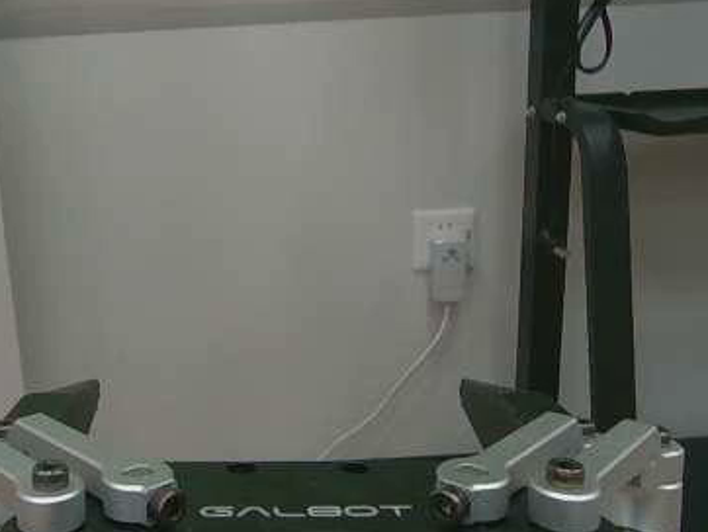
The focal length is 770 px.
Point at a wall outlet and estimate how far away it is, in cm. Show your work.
Location: (431, 225)
Edge pixels: (415, 239), (472, 239)
Span in the image = 472 - 415 = 57 px
Real span ≈ 7.5 cm
Distance = focal length × real span / span in the image = 770 × 7.5 / 57 = 101.3 cm
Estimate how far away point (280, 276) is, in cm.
106.2
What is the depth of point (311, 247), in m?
1.052
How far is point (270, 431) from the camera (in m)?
1.120
